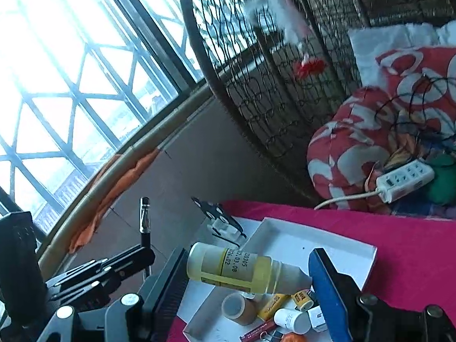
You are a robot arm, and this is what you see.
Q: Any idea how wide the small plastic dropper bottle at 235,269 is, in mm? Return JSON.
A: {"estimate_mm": 20}
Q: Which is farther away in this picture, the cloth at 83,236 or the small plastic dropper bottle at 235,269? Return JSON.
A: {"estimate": "cloth"}
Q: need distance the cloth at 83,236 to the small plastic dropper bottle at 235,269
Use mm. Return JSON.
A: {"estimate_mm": 495}
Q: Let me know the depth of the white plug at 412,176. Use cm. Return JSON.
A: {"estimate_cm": 39.0}
